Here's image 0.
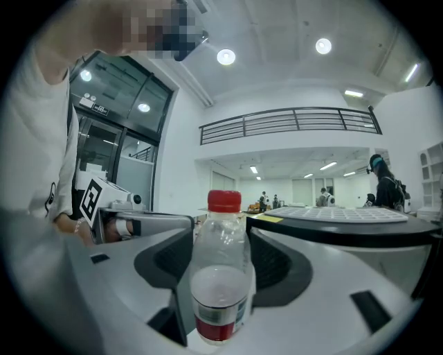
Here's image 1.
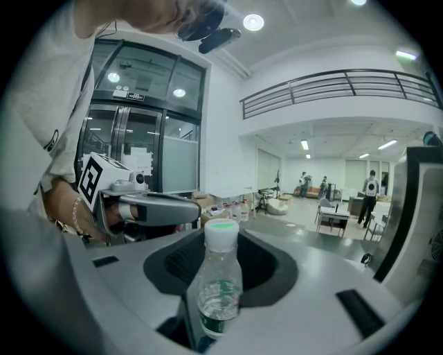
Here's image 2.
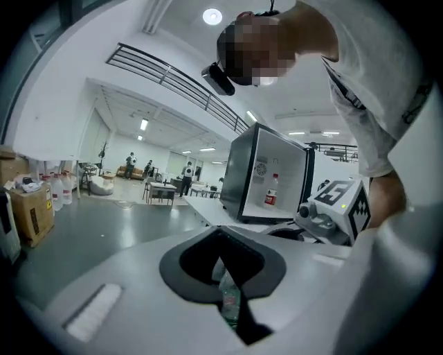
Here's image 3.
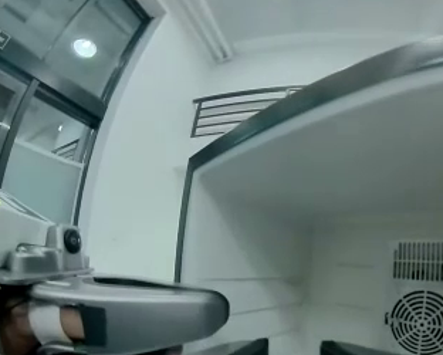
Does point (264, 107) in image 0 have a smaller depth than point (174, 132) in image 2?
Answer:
yep
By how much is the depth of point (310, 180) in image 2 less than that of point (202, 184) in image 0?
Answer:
3.39 m
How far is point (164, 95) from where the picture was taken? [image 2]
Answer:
approximately 2.04 m
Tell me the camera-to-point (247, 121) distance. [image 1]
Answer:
approximately 2.90 m
